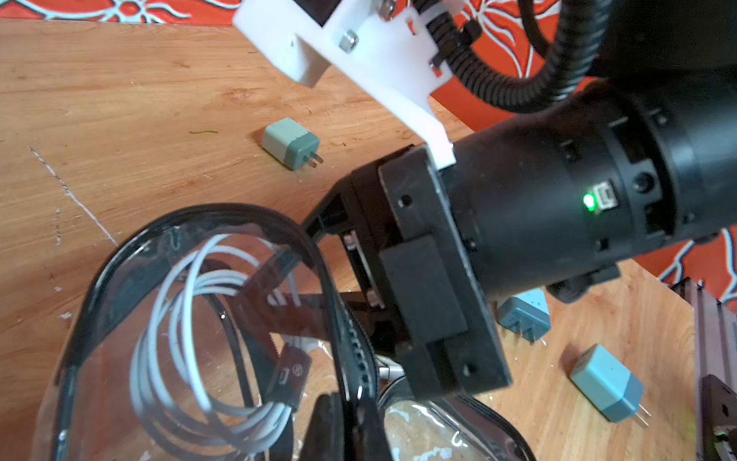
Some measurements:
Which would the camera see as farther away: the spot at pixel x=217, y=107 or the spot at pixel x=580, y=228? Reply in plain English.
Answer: When the spot at pixel x=217, y=107 and the spot at pixel x=580, y=228 are compared by camera distance, the farther is the spot at pixel x=217, y=107.
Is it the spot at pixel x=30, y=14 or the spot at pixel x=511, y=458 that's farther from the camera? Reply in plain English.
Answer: Of the spot at pixel x=30, y=14 and the spot at pixel x=511, y=458, the one farther from the camera is the spot at pixel x=30, y=14.
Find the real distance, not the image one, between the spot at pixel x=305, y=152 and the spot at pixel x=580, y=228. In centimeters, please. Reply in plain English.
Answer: The spot at pixel x=580, y=228 lies at a distance from the spot at pixel x=305, y=152 of about 29.5 centimeters.
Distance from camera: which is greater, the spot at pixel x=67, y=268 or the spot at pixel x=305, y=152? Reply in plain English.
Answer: Between the spot at pixel x=67, y=268 and the spot at pixel x=305, y=152, the object deeper in the scene is the spot at pixel x=305, y=152.
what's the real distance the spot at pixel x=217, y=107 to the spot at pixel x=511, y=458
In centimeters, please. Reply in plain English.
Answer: Taking depth into account, the spot at pixel x=217, y=107 and the spot at pixel x=511, y=458 are 38.9 centimeters apart.
